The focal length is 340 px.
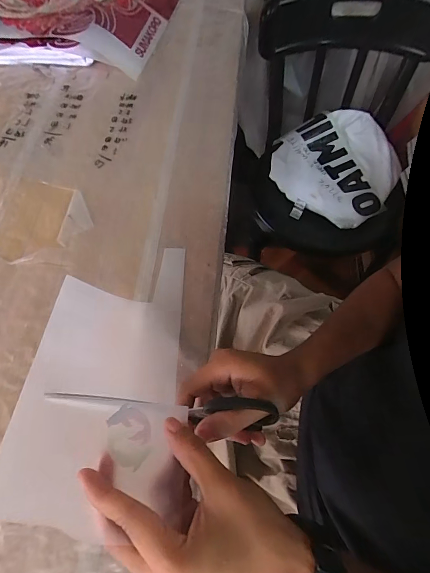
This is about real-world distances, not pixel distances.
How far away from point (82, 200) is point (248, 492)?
371 millimetres

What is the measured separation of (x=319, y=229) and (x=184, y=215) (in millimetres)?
504

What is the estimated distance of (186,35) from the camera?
577 mm

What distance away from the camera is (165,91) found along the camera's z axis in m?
0.51

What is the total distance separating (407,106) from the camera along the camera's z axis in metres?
0.85

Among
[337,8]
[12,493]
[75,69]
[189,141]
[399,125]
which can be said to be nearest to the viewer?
[12,493]

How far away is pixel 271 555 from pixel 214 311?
0.21 m

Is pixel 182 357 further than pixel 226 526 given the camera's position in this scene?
Yes

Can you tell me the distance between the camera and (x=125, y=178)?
17.50 inches

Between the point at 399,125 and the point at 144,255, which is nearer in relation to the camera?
the point at 144,255

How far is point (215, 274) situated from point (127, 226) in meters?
0.13

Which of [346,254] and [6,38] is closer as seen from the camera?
[6,38]

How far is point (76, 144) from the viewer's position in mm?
468

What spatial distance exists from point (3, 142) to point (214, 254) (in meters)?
0.36

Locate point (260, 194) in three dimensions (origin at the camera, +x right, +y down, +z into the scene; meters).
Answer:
(0.119, -0.242, 0.881)

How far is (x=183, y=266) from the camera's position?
0.38 metres

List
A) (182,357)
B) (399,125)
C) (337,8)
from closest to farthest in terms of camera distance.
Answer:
(182,357), (337,8), (399,125)

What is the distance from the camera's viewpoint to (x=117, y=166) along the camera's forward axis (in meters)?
0.46

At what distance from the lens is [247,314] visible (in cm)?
62.8

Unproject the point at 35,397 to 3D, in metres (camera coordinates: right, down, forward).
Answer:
(-0.133, 0.082, 0.248)

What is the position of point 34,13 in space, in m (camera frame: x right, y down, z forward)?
(-0.285, -0.431, 0.530)

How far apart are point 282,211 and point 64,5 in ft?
1.91

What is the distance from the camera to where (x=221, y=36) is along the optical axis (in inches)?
22.66
